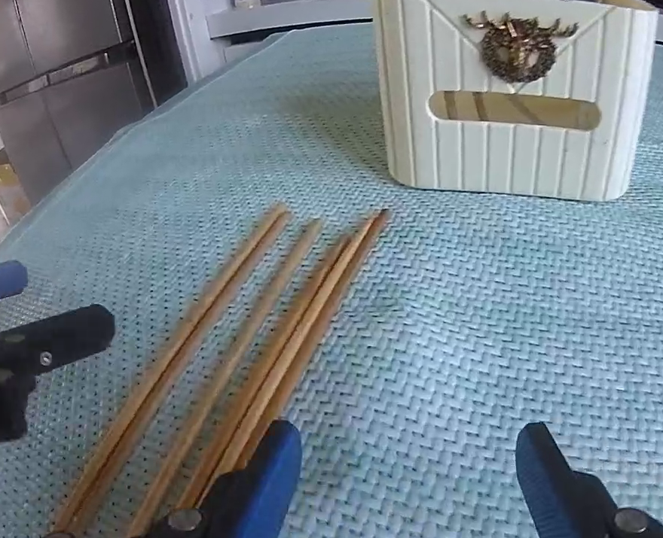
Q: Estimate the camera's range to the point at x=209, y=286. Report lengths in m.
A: 0.252 meters
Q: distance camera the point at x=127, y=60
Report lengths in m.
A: 0.891 meters
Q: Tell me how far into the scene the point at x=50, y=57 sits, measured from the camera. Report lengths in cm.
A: 97.0 centimeters
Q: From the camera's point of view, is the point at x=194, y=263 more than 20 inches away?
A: no
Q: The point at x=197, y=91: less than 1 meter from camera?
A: yes
